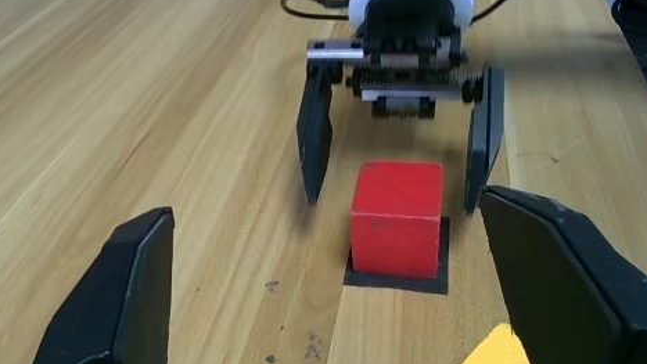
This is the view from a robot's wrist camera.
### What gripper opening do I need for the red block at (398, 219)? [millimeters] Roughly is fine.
39

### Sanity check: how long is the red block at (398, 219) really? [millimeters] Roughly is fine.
55

